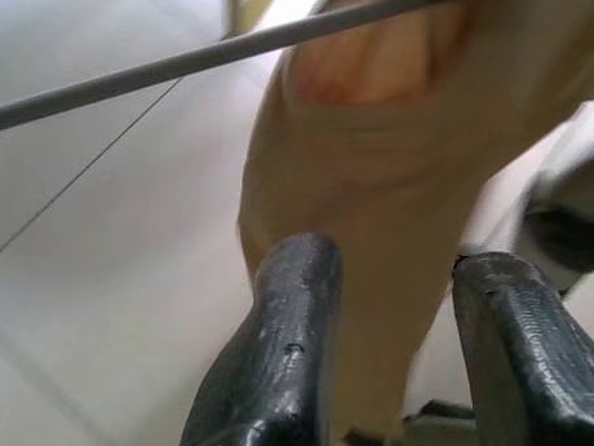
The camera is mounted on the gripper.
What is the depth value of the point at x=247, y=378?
~6.3cm
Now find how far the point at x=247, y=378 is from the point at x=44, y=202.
~84.2cm
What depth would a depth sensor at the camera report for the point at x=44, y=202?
~81.5cm
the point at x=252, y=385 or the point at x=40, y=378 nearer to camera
the point at x=252, y=385
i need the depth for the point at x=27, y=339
~75.8cm
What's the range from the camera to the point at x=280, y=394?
~6.0cm
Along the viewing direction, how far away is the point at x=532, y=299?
~7.2cm
